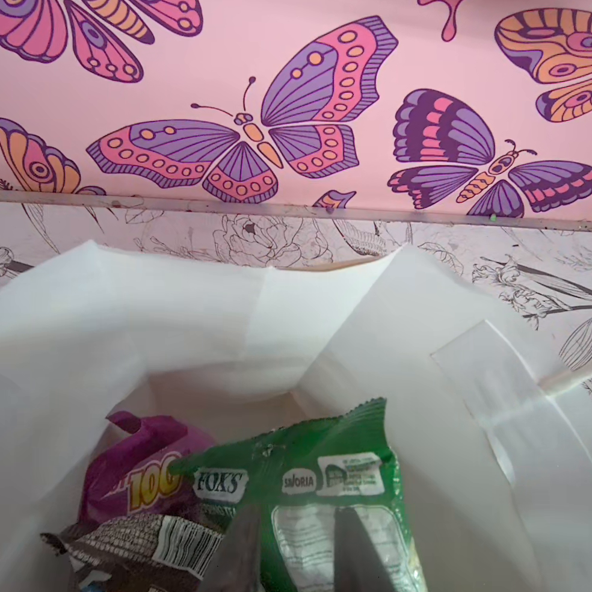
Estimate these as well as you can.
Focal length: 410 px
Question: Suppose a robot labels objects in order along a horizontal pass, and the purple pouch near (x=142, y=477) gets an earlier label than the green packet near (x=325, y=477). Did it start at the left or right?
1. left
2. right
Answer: 1.

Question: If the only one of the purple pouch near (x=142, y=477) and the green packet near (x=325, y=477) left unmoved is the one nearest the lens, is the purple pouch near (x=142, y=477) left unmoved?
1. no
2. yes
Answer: 1.

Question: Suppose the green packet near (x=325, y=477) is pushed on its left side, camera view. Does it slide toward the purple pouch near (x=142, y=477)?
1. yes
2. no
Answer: 2.

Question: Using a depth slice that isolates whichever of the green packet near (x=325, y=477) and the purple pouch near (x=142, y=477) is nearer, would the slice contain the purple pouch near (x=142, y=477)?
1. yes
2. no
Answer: 2.

